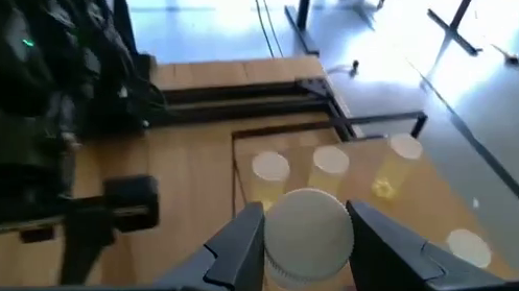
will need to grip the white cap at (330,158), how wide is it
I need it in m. 0.027 m
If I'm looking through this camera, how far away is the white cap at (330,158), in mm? 252 mm
